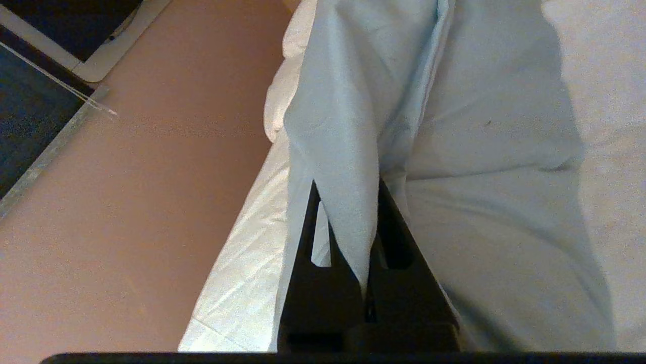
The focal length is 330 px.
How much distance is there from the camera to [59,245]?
128.0 cm

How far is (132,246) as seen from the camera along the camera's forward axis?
4.815ft

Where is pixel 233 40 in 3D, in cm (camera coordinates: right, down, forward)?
(-53.1, -84.3, 191.2)

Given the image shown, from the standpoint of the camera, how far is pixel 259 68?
2.038m

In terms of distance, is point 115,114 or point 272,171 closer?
point 272,171

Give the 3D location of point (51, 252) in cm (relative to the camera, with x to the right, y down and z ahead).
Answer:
(-106.6, 27.1, 126.1)

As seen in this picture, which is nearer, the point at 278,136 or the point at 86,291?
the point at 278,136

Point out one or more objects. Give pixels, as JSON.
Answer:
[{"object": "pillow", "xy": [347, 127]}]

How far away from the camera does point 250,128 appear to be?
1.960m

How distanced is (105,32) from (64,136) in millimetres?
475

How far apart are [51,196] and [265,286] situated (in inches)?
43.30

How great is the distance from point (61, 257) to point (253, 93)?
4.145 ft

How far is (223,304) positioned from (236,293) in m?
0.049

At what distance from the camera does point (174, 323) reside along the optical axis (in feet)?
5.173

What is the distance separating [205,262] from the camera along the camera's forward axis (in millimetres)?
1703

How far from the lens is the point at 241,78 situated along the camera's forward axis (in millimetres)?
1941

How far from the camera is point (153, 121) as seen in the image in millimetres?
1566

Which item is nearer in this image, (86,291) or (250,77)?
(86,291)
